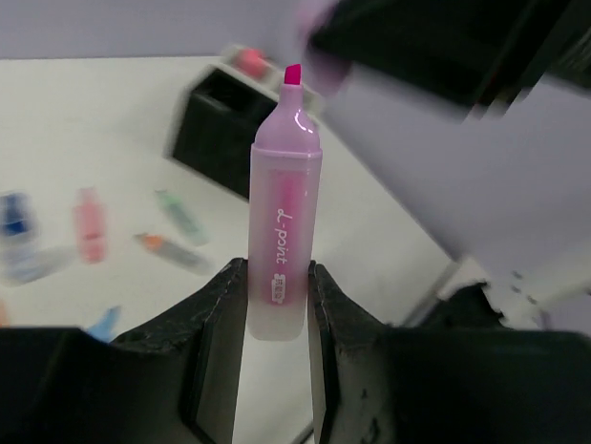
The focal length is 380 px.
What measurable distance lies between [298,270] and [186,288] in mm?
382

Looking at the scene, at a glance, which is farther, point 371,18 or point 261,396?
point 261,396

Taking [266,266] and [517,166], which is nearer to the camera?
[266,266]

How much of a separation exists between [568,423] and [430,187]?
845 mm

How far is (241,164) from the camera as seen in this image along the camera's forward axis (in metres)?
0.57

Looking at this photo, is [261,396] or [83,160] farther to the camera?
[83,160]

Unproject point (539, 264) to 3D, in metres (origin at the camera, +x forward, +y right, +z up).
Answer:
(0.481, 0.315, -0.056)

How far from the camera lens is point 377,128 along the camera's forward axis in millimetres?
857

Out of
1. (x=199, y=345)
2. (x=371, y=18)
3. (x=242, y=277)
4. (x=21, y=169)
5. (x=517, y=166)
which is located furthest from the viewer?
(x=517, y=166)

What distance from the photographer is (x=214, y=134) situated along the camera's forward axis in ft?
1.80

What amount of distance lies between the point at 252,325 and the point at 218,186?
1.620 feet

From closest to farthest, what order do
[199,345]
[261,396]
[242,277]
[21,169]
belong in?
[199,345] < [242,277] < [261,396] < [21,169]

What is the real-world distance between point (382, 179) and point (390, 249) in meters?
0.23

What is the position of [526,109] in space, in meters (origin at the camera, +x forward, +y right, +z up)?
(0.666, 0.410, 0.200)

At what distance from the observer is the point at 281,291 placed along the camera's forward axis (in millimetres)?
137

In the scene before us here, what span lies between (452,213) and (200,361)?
2.698 feet

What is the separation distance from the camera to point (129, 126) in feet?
2.00

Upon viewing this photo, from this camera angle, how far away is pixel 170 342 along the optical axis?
0.07m

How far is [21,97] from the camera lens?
1.793 feet

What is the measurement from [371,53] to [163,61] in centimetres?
71.7

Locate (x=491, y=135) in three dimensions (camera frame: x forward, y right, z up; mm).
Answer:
(715, 373, 165)

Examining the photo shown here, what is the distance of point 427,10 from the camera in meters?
0.16

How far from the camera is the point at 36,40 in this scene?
23.26 inches
